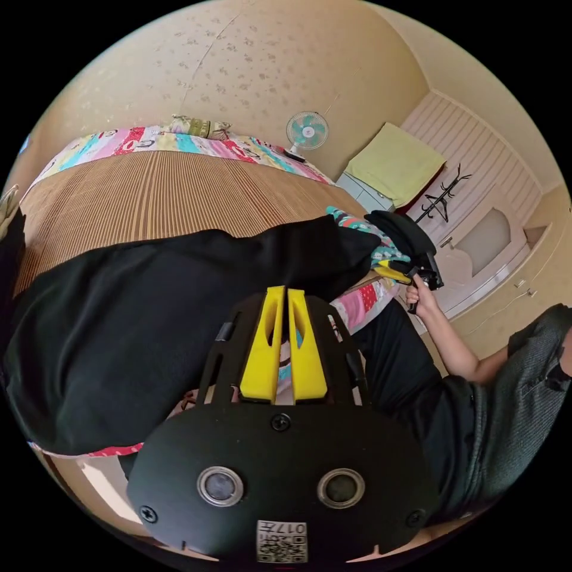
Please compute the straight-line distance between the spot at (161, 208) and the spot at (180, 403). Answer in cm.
~41.0 centimetres.
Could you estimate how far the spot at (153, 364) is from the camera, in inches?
~6.1 inches.
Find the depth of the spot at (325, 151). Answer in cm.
~166.9 centimetres.
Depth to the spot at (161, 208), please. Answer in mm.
~307 millimetres.
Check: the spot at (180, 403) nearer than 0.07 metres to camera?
No.
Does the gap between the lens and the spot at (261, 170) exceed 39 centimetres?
Yes.
